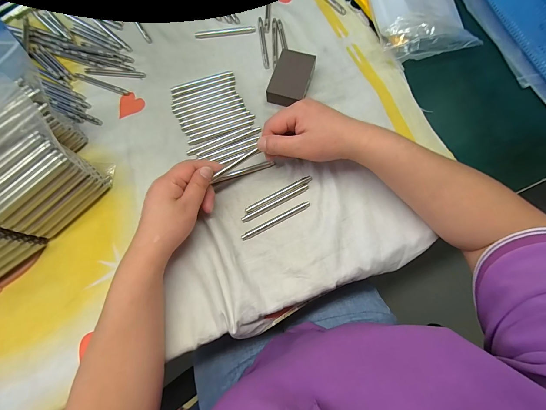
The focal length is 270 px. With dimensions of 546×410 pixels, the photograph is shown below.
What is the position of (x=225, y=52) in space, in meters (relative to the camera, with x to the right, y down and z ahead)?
(-0.074, -0.236, 0.417)

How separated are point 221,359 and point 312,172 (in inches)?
13.69

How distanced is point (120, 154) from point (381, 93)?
0.374 meters

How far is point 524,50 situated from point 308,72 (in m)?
0.320

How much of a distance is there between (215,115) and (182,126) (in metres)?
0.049

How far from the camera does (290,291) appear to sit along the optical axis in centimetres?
31.3

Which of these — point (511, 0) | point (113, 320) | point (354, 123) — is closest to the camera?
point (113, 320)

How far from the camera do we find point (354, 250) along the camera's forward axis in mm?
324

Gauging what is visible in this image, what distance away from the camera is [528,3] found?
364 millimetres

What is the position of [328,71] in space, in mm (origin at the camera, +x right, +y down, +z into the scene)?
(82, -196, 397)

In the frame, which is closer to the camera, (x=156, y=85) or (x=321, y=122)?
(x=321, y=122)

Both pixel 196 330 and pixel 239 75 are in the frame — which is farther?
pixel 239 75

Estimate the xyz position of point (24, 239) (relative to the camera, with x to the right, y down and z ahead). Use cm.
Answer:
(-28.4, 4.0, 30.9)

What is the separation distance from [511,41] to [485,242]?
13.06 inches

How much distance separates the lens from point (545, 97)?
377 millimetres

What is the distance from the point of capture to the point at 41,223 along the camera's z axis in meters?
0.317

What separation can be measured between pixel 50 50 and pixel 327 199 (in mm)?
487

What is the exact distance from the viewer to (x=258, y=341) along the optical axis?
46.9 cm

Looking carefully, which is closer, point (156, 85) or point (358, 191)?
point (358, 191)

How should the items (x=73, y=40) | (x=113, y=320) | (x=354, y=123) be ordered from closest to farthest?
(x=113, y=320) → (x=354, y=123) → (x=73, y=40)

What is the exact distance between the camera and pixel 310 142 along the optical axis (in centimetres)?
28.7

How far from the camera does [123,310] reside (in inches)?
10.12

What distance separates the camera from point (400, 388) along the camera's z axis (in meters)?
0.215
